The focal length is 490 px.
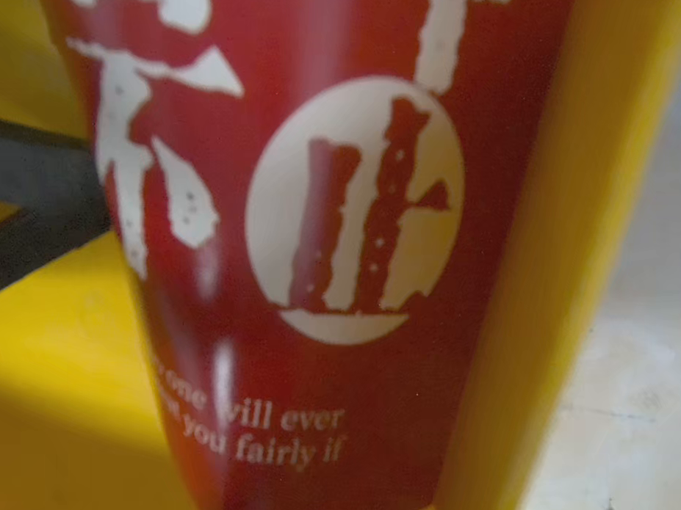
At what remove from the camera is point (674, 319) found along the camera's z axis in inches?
5.96

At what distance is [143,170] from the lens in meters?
0.07

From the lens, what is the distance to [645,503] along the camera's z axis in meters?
0.15

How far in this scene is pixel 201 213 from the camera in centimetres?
7.5

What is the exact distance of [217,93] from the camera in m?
0.07

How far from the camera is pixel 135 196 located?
77mm

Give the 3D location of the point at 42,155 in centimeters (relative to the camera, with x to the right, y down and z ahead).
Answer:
(-6.0, -1.8, 9.8)

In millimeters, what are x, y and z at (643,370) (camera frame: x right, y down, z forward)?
(92, 33, 154)

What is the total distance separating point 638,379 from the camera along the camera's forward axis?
0.15 metres

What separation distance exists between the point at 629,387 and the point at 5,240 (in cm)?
17.2

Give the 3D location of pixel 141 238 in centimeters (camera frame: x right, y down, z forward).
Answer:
(-3.3, -0.2, 8.0)

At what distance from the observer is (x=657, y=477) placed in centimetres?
15.4

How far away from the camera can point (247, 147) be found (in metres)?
0.07
